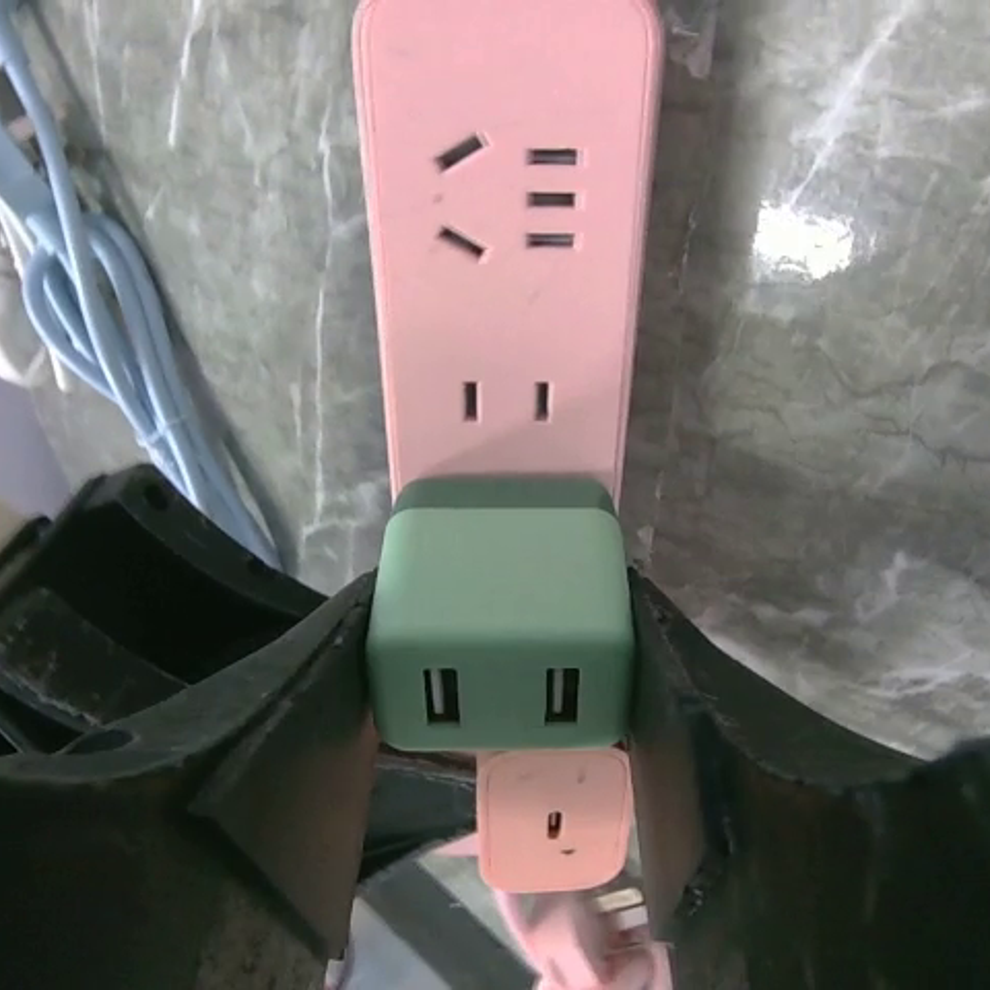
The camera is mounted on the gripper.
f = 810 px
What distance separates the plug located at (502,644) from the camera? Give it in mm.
It's roughly 119 mm from the lens.
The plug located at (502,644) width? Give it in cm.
Maybe 3.9 cm.
